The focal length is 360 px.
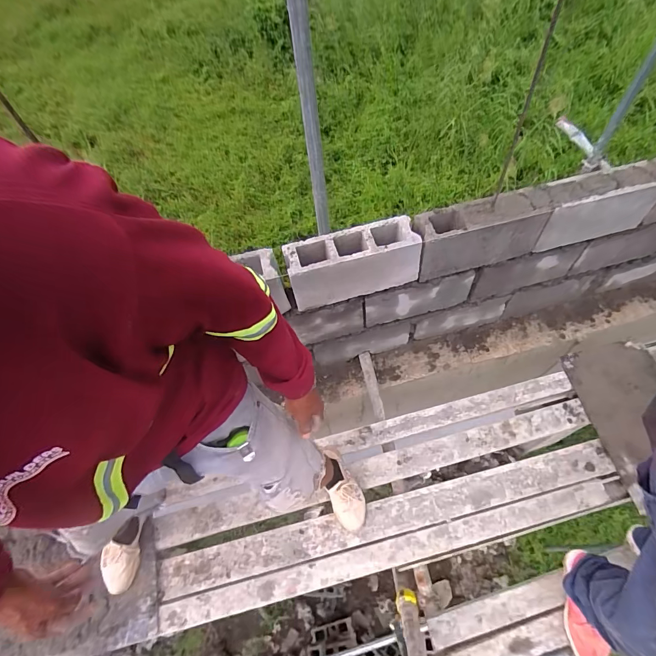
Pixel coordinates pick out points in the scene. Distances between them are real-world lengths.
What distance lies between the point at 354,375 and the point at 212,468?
3.706 feet

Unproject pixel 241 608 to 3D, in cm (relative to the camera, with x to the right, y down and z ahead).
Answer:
(-28.3, 91.4, 117.0)

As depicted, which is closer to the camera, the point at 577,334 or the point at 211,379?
the point at 211,379

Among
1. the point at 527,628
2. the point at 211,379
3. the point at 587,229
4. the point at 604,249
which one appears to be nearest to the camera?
the point at 211,379

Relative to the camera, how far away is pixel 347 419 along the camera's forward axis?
1831mm

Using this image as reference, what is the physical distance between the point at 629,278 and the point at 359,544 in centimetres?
178.0

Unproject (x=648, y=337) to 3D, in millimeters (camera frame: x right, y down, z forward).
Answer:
(1620, 49, 1765)

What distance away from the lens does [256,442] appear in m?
0.592

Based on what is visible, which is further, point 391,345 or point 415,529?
point 391,345

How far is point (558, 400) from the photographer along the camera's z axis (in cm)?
143.6

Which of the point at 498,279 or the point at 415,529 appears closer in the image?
the point at 415,529

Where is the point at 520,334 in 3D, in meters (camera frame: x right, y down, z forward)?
(0.955, 0.035, 1.764)

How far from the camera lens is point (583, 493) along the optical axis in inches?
49.82

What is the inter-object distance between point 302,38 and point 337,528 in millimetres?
1476

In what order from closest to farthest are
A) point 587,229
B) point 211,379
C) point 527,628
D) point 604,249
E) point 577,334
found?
1. point 211,379
2. point 527,628
3. point 587,229
4. point 604,249
5. point 577,334

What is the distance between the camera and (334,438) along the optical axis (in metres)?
1.421

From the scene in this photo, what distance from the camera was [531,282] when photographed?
4.986ft

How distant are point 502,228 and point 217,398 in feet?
3.410

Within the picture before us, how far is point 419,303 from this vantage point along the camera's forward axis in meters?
1.422

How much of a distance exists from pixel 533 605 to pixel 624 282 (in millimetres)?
1527

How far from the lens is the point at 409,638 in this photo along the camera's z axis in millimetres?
1030

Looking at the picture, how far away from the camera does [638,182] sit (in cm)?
120.7

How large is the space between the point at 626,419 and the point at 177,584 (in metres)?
1.784
